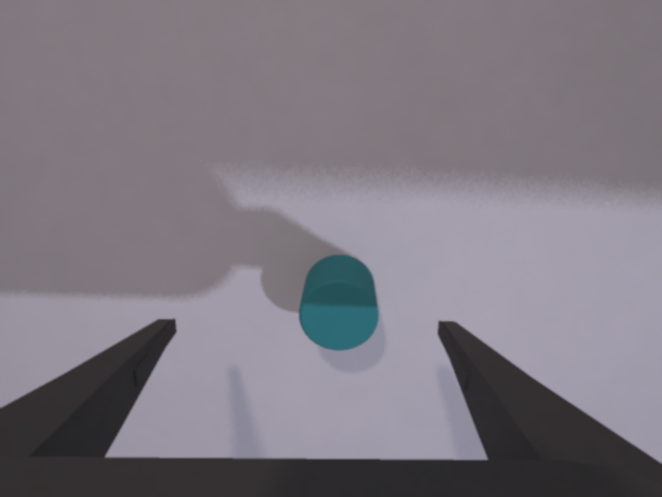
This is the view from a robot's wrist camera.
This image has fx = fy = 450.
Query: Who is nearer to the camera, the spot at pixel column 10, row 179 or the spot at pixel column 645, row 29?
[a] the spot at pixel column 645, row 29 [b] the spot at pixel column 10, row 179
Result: [a]
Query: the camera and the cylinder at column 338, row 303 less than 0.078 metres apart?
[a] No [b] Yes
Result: [a]
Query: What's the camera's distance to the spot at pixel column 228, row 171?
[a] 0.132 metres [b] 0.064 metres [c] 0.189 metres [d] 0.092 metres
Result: [c]
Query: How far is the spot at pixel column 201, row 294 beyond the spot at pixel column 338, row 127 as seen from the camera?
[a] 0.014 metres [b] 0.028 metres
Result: [b]
